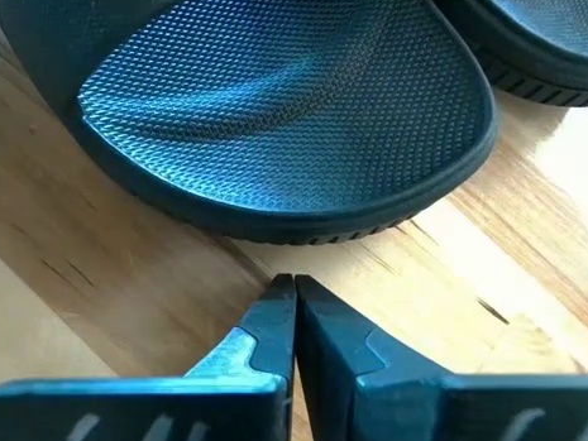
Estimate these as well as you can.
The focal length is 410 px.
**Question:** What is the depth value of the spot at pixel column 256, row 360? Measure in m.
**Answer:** about 0.062 m

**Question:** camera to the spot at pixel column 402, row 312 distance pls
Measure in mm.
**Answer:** about 119 mm

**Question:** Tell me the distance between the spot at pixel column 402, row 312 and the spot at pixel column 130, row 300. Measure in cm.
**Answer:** about 7.5 cm

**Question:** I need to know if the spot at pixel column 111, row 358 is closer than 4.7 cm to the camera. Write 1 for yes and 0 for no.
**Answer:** 0

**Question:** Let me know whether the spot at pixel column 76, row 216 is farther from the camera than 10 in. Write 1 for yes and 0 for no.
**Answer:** 0

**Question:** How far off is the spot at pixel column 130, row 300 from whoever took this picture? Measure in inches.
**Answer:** about 4.0 in

